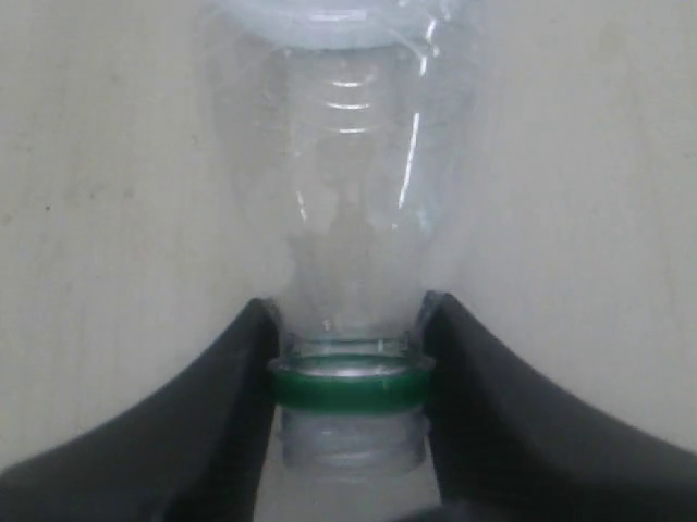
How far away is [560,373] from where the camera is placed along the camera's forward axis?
12.5 centimetres

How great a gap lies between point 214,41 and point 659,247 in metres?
0.128

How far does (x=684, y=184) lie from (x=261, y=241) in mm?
105

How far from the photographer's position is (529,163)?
13.7 cm

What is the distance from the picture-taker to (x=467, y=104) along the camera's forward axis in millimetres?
142

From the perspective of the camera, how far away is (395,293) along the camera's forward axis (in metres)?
0.134

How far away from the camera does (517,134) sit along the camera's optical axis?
13.9 centimetres

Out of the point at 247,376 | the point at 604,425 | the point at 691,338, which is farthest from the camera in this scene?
the point at 691,338

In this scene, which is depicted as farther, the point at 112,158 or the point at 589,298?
the point at 112,158

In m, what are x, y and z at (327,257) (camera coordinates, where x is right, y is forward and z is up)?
(-0.005, 0.137, -0.005)

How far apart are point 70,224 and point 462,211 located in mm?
105

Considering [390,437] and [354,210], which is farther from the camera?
[354,210]

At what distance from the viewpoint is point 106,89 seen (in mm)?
154

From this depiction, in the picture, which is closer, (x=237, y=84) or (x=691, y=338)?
(x=691, y=338)

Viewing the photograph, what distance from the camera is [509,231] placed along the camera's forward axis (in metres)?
0.134

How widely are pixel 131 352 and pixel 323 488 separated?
0.192 ft

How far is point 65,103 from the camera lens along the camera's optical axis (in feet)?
0.508

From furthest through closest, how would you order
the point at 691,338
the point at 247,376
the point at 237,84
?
the point at 237,84, the point at 691,338, the point at 247,376

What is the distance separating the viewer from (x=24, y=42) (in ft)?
0.528

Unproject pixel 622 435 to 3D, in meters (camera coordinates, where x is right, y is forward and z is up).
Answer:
(0.036, 0.070, -0.026)

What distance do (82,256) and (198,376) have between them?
0.073 metres

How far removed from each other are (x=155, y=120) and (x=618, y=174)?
0.404 feet

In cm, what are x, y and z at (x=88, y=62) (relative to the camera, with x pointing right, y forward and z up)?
(-7.5, 15.7, 5.1)
